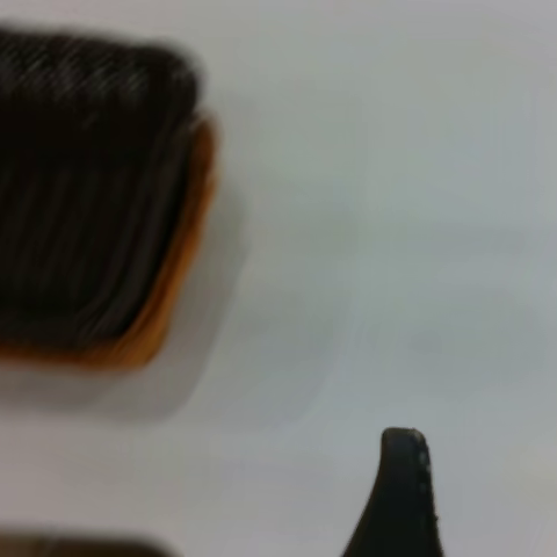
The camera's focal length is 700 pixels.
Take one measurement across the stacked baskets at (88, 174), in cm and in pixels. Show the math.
True span ≈ 21.7 cm
Edge pixels: (88, 37), (88, 368)
Apparent span = 368 − 37 = 331 px
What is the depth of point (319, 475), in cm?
45.9
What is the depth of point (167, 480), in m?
0.46
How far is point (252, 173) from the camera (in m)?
0.57
